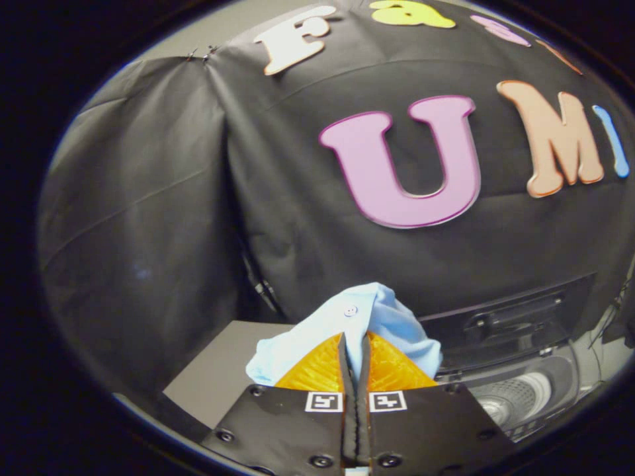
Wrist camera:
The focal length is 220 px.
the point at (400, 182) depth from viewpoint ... 404 mm
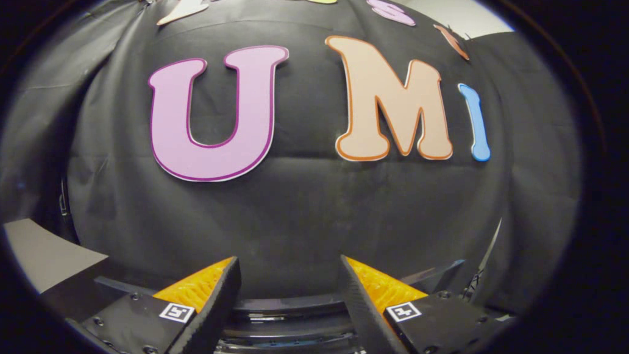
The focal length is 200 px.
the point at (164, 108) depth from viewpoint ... 300 mm
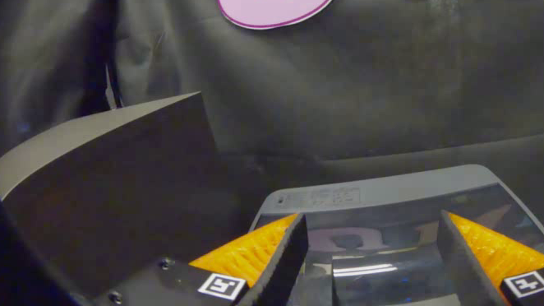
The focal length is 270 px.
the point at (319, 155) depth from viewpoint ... 584 mm
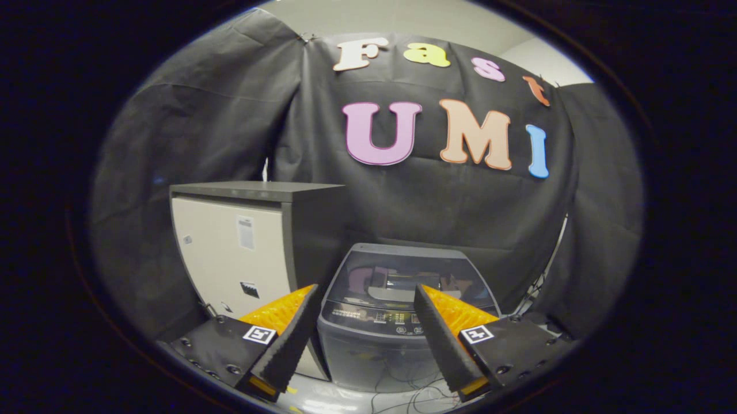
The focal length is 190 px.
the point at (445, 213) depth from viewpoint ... 697 mm
